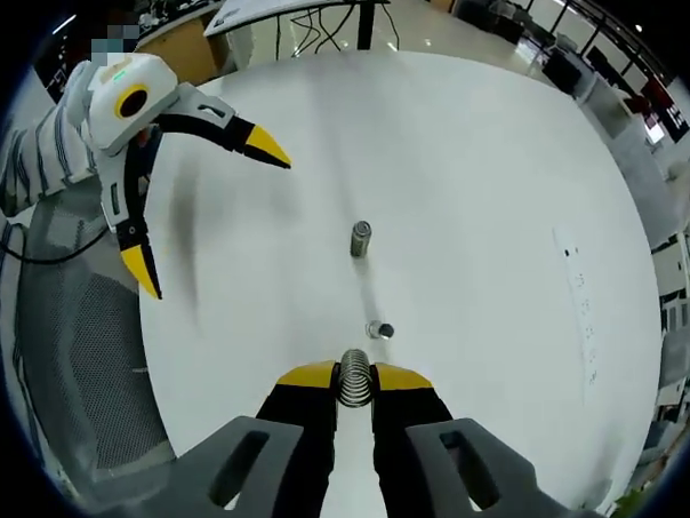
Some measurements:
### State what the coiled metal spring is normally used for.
A spring is normally used to store energy and push back when it is compressed.

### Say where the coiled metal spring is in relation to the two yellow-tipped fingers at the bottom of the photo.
The spring is between the two yellow-tipped fingers.

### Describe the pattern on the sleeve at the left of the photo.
The sleeve has dark stripes on a light background.

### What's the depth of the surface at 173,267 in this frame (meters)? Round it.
0.23

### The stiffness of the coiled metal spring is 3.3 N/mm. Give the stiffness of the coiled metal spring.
3.3 N/mm

